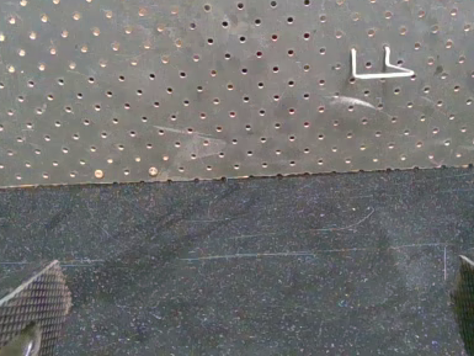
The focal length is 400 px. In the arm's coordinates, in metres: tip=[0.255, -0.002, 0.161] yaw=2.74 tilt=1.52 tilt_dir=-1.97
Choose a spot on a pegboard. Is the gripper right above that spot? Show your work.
Pegboard: pixel (94, 52)
Where the gripper would land: below the picture
Offset right in the picture ≈ -0.142 m
Offset up in the picture ≈ 0.240 m
Picture right, in the arm's axes = (cos(yaw), sin(yaw)) = (cos(2.74), sin(2.74)) = (-0.920, 0.391)
Picture up, in the arm's axes = (-sin(yaw), cos(yaw)) = (-0.391, -0.920)
Move = offset right × picture right + offset up × picture up = -0.142 × (-0.920, 0.391) + 0.240 × (-0.391, -0.920) = (0.037, -0.276) m
New position = tip + move = (0.255, -0.002) + (0.037, -0.276) = (0.292, -0.278) m
Length of the move = √(0.037² + (-0.276)²) = 0.278 m
Lined up (within 0.02 m)? 0.278 ≥ 0.02, so no
